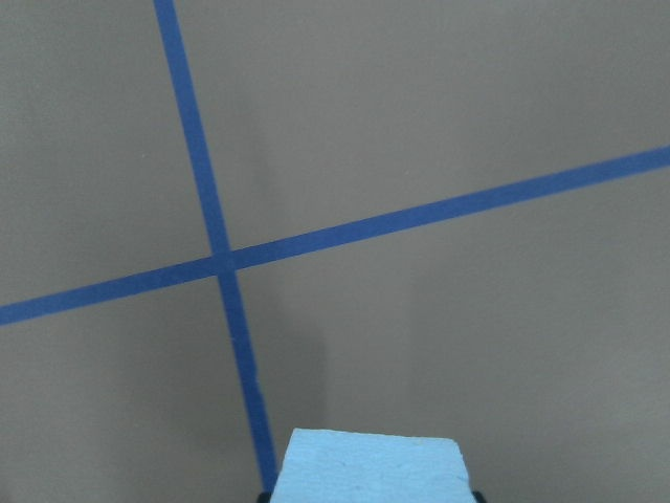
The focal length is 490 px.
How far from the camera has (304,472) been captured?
148 millimetres

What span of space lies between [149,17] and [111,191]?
0.302 feet

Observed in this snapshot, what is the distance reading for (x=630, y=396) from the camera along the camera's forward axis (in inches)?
9.72

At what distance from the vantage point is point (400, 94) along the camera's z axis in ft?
0.812

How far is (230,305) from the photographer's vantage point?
25.2 cm

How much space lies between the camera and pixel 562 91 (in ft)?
0.805

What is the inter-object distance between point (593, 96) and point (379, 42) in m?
0.111

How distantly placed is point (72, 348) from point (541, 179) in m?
0.258

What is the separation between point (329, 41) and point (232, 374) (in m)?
0.178

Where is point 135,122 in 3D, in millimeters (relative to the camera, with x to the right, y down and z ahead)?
(-103, -68, 252)

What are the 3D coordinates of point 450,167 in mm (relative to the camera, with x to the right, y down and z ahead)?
(59, -44, 247)

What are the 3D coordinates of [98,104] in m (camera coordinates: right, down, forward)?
(-0.123, -0.078, 0.252)

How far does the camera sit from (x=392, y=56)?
247 mm

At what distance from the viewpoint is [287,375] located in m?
0.251

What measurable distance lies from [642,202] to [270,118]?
194 millimetres

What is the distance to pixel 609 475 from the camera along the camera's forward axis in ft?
0.812

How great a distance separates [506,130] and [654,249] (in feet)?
0.317

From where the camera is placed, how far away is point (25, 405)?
10.07 inches
